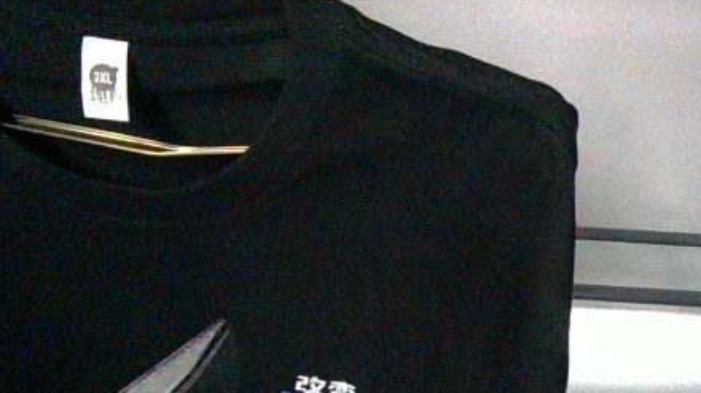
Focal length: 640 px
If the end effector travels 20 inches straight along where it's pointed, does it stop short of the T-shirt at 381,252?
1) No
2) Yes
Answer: 1
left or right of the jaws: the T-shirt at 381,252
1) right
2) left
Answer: 2
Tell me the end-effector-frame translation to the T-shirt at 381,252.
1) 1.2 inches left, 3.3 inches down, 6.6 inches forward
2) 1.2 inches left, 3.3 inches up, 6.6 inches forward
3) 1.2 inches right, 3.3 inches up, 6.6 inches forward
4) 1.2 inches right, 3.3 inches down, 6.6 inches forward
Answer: 1
